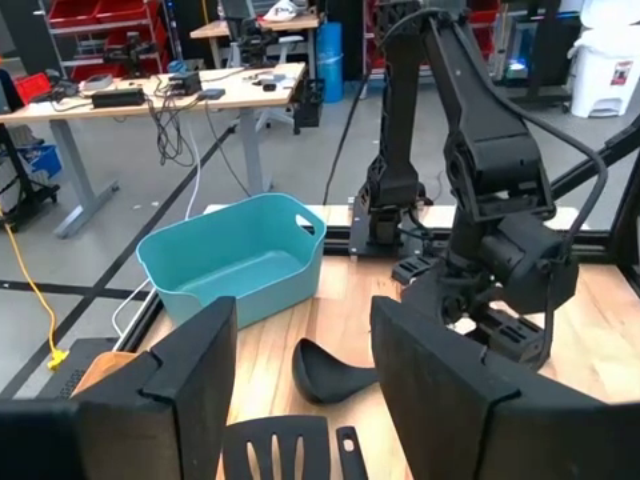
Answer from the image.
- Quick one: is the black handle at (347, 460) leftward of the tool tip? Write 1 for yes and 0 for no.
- 0
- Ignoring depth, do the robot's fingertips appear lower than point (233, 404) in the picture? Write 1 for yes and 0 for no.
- 0.
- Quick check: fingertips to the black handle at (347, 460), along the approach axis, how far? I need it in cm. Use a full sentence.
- Only counting the approach direction, the black handle at (347, 460) is forward of the fingertip plane by 24.3 centimeters.
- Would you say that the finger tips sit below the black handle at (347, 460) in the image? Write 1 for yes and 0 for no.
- 0.
